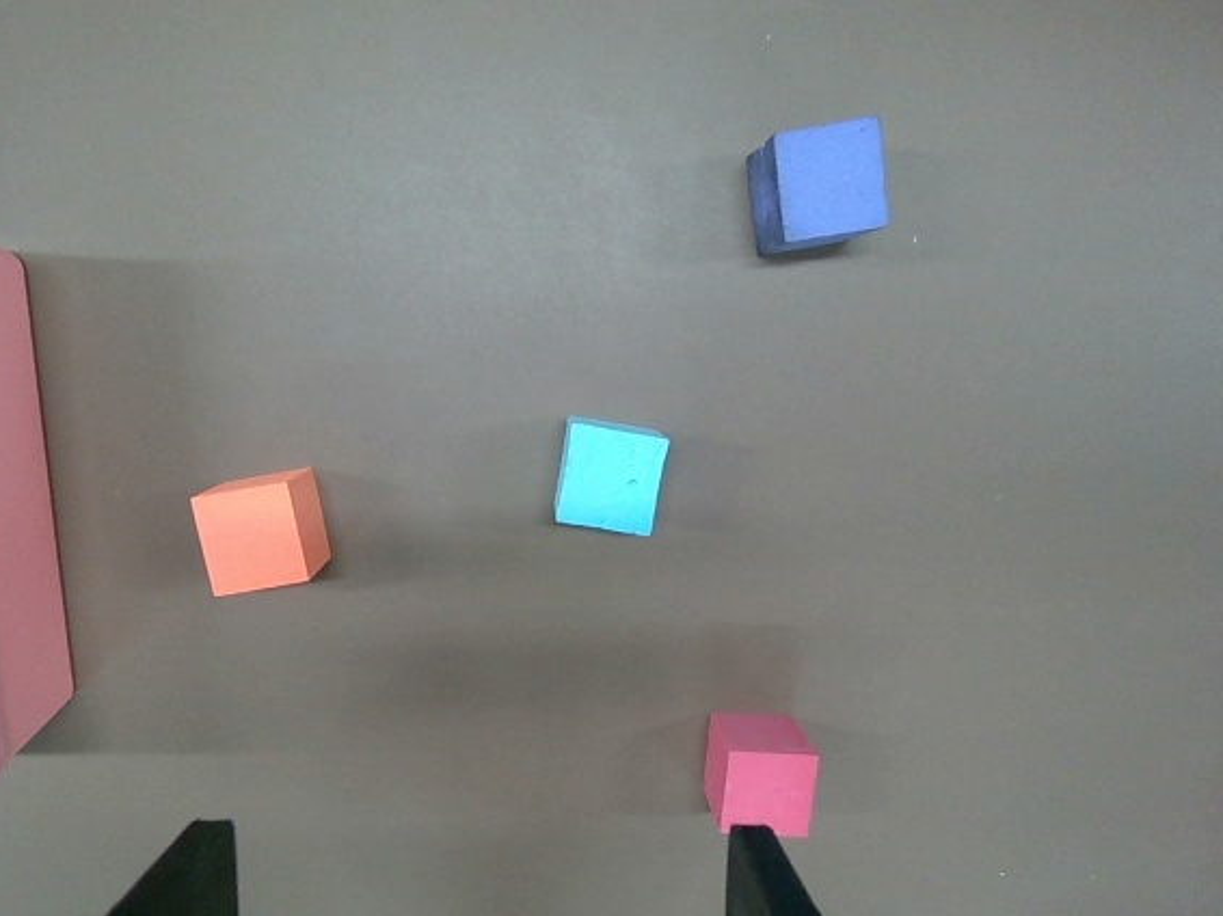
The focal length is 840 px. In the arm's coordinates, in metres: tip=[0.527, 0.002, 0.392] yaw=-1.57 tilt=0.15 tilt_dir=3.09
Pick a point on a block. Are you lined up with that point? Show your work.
Block: pixel (817, 178)
Where the gripper would land: (526, 481)
Offset right in the picture ≈ 0.165 m
Offset up in the picture ≈ 0.177 m
Picture right, in the arm's axes = (cos(yaw), sin(yaw)) = (cos(-1.57), sin(-1.57)) = (0.001, -1.000)
Picture up, in the arm's axes = (-sin(yaw), cos(yaw)) = (1.000, 0.001)
Move = offset right · picture right + offset up · picture up = 0.165 · (0.001, -1.000) + 0.177 · (1.000, 0.001) = (0.177, -0.165) m
Goal = tip + move = (0.527, 0.002) + (0.177, -0.165) = (0.704, -0.163) m
Length of the move = √(0.177² + (-0.165)²) = 0.242 m
Lined up (within 0.02 m)? 0.242 ≥ 0.02, so no
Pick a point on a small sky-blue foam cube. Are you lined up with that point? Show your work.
Small sky-blue foam cube: pixel (610, 463)
Where the gripper would land: (526, 481)
Offset right in the picture ≈ 0.051 m
Offset up in the picture ≈ 0.021 m
Picture right, in the arm's axes = (cos(yaw), sin(yaw)) = (cos(-1.57), sin(-1.57)) = (0.001, -1.000)
Picture up, in the arm's axes = (-sin(yaw), cos(yaw)) = (1.000, 0.001)
Move = offset right · picture right + offset up · picture up = 0.051 · (0.001, -1.000) + 0.021 · (1.000, 0.001) = (0.021, -0.051) m
Goal = tip + move = (0.527, 0.002) + (0.021, -0.051) = (0.548, -0.049) m
Length of the move = √(0.021² + (-0.051)²) = 0.055 m
Lined up (within 0.02 m)? 0.055 ≥ 0.02, so no
